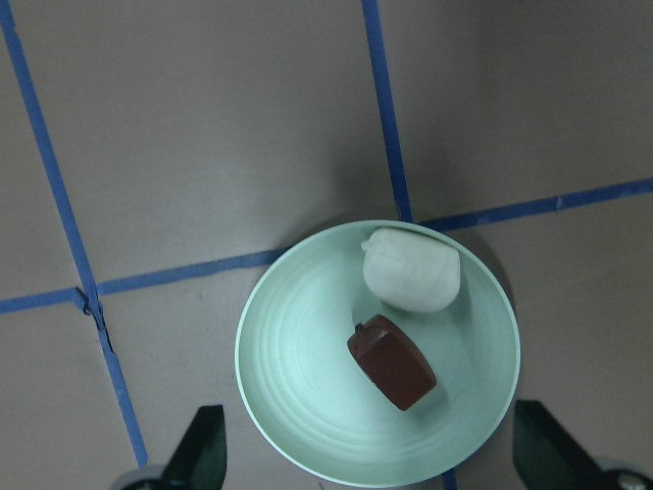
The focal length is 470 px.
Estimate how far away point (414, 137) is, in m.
0.33
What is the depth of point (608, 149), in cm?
32.3
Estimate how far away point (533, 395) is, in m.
0.36
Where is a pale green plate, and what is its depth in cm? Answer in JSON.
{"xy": [309, 397], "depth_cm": 36.0}
